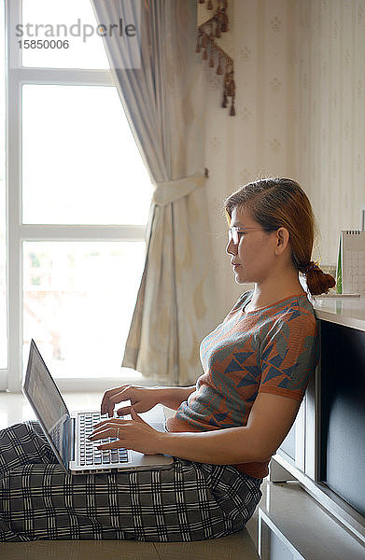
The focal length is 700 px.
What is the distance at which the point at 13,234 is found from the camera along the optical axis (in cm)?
416

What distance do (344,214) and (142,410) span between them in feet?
6.44

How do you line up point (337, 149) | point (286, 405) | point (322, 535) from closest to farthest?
1. point (286, 405)
2. point (322, 535)
3. point (337, 149)

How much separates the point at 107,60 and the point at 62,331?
1654mm

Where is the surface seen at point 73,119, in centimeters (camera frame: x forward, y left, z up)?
(423, 66, 96)

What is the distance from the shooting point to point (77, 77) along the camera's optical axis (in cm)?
417

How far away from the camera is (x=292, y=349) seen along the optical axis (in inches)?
60.1

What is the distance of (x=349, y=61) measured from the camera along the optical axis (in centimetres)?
338

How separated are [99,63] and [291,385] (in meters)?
3.19

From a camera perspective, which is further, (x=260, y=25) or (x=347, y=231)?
(x=260, y=25)

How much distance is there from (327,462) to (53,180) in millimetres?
2849

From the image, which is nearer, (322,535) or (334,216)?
(322,535)

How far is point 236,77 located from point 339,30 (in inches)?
32.8

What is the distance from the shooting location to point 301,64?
4.16 meters

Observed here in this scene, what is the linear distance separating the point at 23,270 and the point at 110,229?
58cm

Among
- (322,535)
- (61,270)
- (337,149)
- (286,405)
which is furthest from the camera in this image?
(61,270)

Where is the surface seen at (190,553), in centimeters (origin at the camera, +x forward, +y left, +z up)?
(152, -2, -59)

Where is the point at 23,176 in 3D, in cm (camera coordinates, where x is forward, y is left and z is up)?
(418, 95, 61)

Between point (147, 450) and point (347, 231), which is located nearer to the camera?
point (147, 450)

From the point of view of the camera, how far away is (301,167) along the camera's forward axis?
4242mm

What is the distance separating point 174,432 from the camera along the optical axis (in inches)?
66.1

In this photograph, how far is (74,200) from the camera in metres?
4.25

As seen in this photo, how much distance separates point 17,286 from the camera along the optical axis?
4180mm
